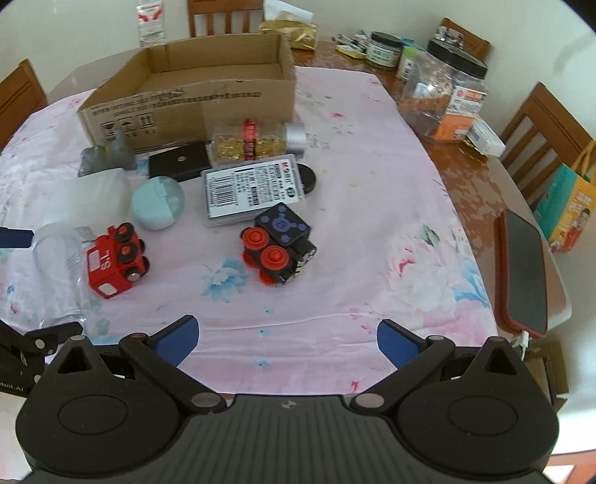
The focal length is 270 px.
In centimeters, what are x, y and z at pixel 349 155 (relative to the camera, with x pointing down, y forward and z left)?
(-11.6, 29.9, -7.0)

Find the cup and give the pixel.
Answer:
(56, 268)

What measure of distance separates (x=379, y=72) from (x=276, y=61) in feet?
0.73

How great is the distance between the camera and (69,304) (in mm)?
186

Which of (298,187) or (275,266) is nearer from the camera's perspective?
(275,266)

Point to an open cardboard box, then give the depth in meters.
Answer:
[186, 100], 0.238 meters

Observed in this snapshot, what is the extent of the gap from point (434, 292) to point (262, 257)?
0.495 ft

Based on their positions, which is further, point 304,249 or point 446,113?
point 446,113

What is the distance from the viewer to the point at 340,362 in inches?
7.25

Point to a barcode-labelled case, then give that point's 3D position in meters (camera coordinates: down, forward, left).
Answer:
[253,185], at (-0.061, 0.236, 0.031)

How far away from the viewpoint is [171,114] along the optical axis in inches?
9.81

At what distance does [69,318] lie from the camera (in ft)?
0.59

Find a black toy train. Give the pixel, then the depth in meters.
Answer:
(279, 245), 0.204 meters

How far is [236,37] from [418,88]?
311 millimetres

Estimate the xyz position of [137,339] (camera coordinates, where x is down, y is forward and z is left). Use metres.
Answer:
(0.029, 0.083, 0.053)

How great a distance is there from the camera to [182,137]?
10.96 inches

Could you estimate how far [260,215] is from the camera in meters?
0.21

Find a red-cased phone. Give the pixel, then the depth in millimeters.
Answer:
[525,275], 224 millimeters

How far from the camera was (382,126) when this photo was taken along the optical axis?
0.34 m

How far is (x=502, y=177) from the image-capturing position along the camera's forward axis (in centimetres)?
32.9

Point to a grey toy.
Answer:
(106, 156)

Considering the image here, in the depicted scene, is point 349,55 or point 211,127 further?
point 349,55

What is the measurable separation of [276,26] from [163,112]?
1.405 feet
